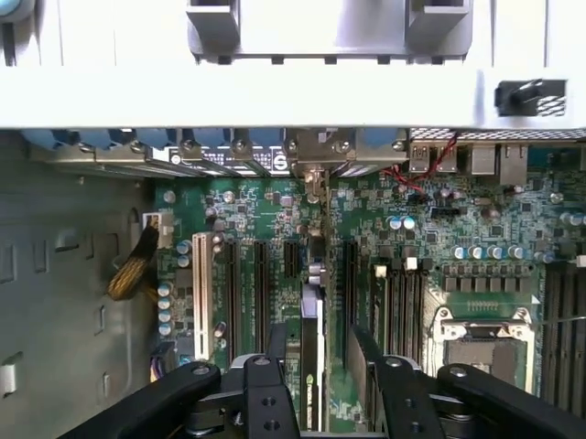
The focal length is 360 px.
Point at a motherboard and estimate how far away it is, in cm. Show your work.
Position in the image: (434, 264)
Endpoints: (160, 314), (545, 281)
Size in pixels = √((545 - 160)² + (314 - 281)²) = 386 px
Real size ≈ 27.2 cm
Distance = focal length · real size / size in pixels = 360 · 27.2 / 386 = 25.4 cm
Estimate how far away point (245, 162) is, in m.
0.159
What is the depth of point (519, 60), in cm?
26.3
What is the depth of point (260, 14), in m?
0.258
